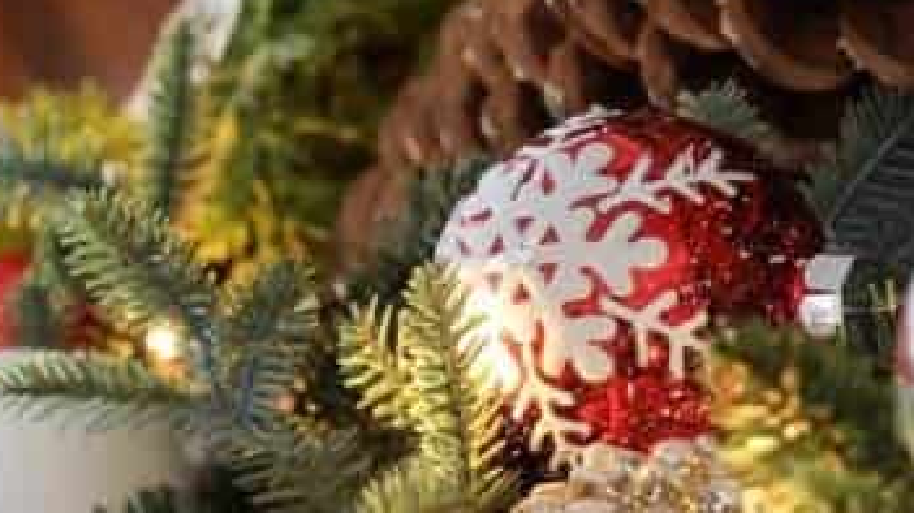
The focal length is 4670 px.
the red ornament @ (626, 272) observed depth:
974 mm.
the surface at (457, 451) camera depth:
973 mm.
measured depth of the surface at (764, 58):
1025 mm.
estimated depth of the surface at (766, 277):
983 mm.
camera depth of the surface at (535, 58):
1063 mm.
true distance the surface at (457, 451) to the red ornament @ (626, 272):
51 mm.
